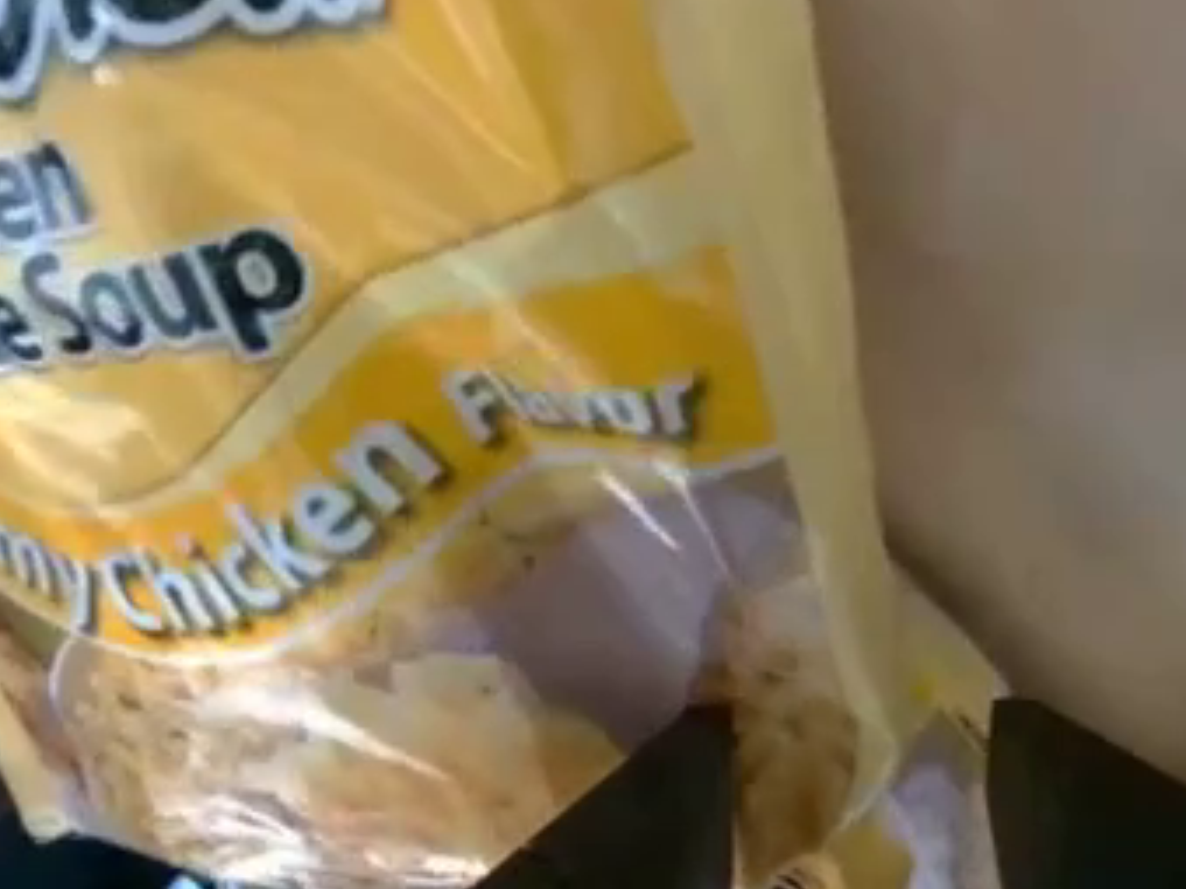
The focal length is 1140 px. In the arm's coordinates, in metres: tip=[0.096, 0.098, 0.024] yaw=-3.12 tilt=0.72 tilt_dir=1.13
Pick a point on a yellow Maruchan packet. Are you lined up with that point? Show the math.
Yellow Maruchan packet: pixel (271, 236)
Going straight down, the gripper lands at: (857, 746)
Error right in the picture: about -0.053 m
Error up in the picture: about 0.042 m
Picture right, in the arm's axes = (cos(yaw), sin(yaw)) = (cos(-3.12), sin(-3.12)) = (-1.000, -0.022)
Picture up, in the arm's axes = (-sin(yaw), cos(yaw)) = (0.022, -1.000)
Move = error right * picture right + error up * picture up = -0.053 * (-1.000, -0.022) + 0.042 * (0.022, -1.000) = (0.054, -0.041) m
New position = tip + move = (0.096, 0.098) + (0.054, -0.041) = (0.150, 0.057) m
Length of the move = sqrt(0.054^2 + (-0.041)^2) = 0.068 m
Lined up (within 0.02 m)? 0.068 >= 0.02, so no
